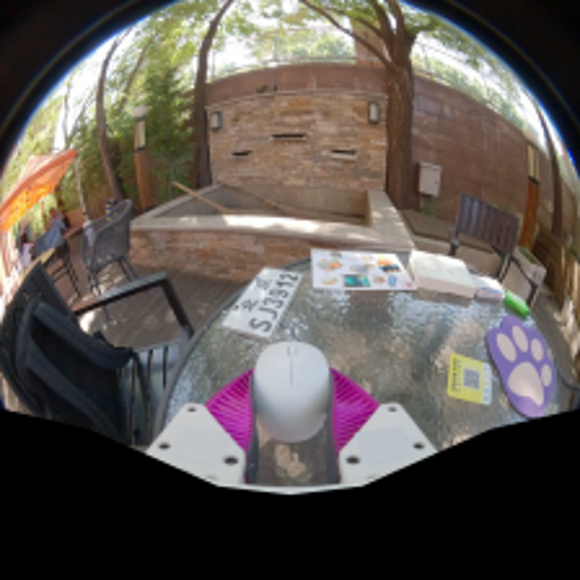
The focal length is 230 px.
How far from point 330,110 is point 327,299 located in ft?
9.744

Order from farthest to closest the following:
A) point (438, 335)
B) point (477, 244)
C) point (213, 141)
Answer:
point (213, 141), point (477, 244), point (438, 335)

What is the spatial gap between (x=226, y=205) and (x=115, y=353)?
3198mm

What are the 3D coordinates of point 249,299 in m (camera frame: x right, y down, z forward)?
(-0.070, 0.017, 0.386)

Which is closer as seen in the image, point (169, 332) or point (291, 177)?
point (169, 332)

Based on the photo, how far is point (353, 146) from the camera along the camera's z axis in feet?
7.900

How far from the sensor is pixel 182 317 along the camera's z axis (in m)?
0.718

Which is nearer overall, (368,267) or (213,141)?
(368,267)

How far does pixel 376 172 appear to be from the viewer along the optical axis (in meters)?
2.517

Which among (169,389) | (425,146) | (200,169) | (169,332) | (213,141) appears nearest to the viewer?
(169,389)

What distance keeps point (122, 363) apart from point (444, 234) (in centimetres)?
270.1

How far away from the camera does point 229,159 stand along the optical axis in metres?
2.938

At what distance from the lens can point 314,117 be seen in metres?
2.302

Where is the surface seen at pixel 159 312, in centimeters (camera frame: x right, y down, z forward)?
(-98.8, 17.1, 149.9)

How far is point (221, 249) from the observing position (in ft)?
5.290

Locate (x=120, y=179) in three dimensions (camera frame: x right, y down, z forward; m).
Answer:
(-3.185, -2.049, 2.912)

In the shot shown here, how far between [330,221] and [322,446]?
2.774 metres

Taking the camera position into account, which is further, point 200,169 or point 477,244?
point 200,169

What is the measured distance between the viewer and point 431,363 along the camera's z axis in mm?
260

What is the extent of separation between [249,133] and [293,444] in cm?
345.3

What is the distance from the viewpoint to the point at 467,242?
6.244 feet

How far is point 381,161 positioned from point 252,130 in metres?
1.827

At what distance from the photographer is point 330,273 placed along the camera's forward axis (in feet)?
1.473
